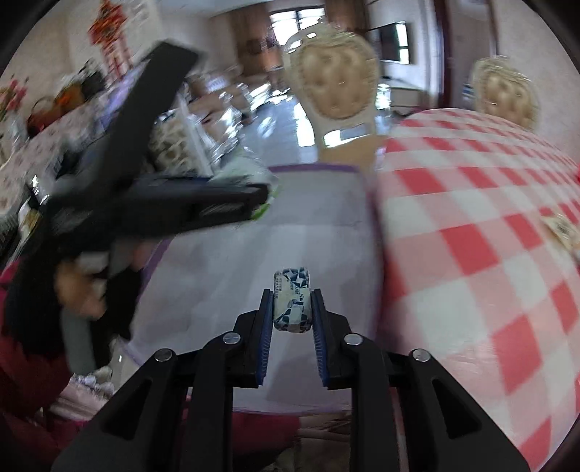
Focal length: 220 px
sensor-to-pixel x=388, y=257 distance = 184 mm.
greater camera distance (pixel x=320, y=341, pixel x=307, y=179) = Pixel x=307, y=179.
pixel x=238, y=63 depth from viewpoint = 3605 mm.
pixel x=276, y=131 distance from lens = 2687 mm.
